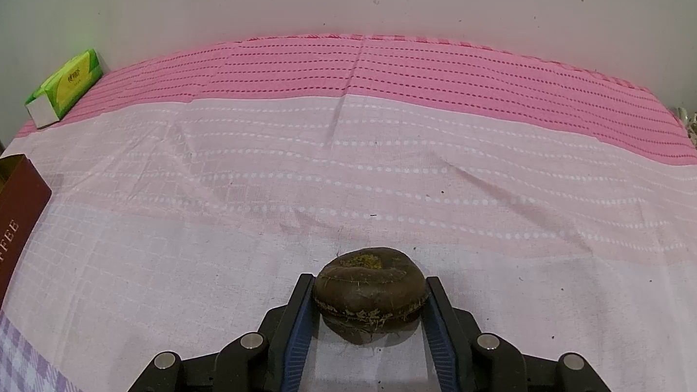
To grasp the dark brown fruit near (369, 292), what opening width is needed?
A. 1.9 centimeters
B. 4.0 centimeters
B.
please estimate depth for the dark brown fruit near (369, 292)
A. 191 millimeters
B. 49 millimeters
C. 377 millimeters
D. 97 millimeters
D.
